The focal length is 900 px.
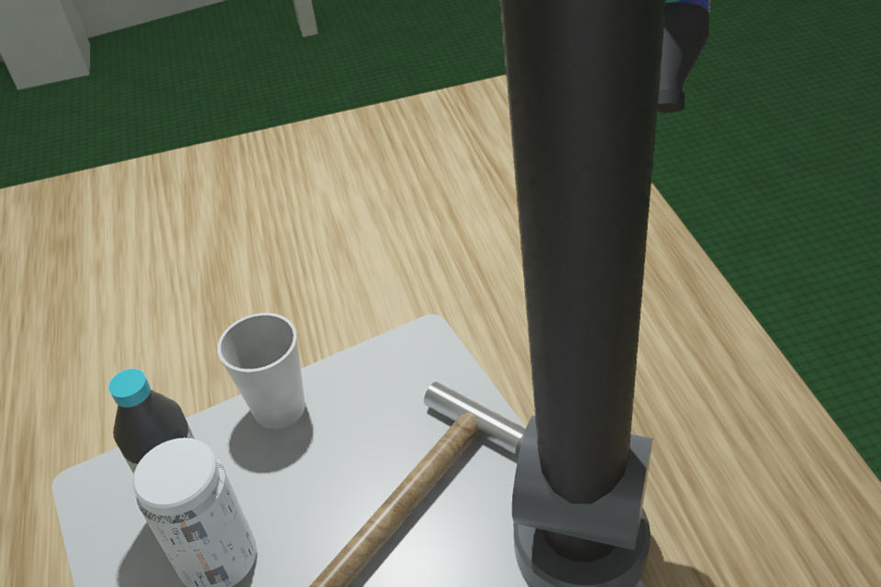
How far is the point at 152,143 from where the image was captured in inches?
113.61

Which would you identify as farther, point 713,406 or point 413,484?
point 713,406

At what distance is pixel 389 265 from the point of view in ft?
3.509

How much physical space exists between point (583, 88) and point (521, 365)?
1.959 ft

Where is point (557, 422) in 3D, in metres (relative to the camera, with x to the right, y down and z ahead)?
(0.077, 0.084, 0.588)

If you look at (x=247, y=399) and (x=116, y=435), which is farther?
(x=247, y=399)

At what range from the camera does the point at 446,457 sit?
0.839m

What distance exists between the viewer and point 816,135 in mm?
2615

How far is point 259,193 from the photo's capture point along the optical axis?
1.193 m

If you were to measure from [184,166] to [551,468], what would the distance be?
2.640 feet

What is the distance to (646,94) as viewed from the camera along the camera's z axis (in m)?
0.382

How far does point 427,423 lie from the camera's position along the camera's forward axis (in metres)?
0.897

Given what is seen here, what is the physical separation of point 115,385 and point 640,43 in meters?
0.533

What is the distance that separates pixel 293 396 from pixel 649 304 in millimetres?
398

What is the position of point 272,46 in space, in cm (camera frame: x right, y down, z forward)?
(-61.4, -90.2, 327.7)

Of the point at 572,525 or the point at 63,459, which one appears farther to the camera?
the point at 63,459

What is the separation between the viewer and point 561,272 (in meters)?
0.462
